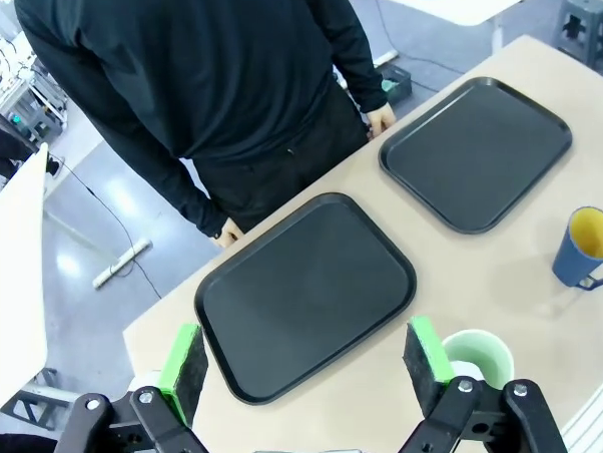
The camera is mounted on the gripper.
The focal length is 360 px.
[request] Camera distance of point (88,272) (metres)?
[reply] 2.2 m
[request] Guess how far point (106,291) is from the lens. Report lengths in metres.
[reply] 2.0 m
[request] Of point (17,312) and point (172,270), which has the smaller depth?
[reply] Point (17,312)
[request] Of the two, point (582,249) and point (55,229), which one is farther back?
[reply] Point (55,229)
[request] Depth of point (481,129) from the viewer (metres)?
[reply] 0.6 m
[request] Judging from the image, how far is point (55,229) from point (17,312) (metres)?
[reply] 2.1 m
